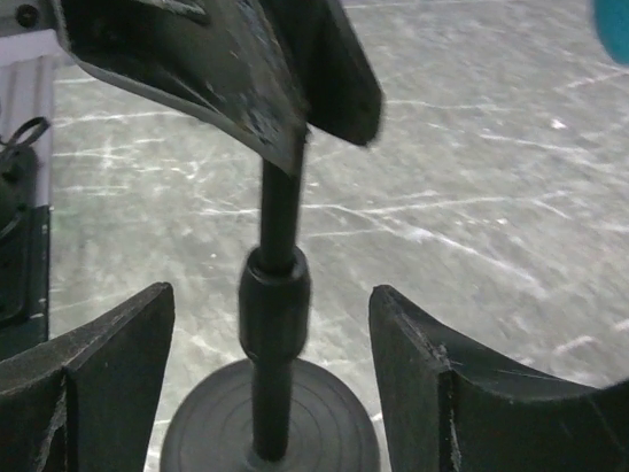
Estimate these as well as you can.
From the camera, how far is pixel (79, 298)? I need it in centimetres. The camera is 33.9 cm from pixel (79, 298).
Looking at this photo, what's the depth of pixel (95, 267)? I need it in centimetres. Its depth is about 35.8 cm.
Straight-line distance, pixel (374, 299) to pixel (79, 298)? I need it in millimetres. About 267 mm.
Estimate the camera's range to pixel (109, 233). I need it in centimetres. Maybe 37.9 cm.
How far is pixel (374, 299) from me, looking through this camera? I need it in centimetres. Around 14.4 cm.
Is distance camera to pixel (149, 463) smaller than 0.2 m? nope
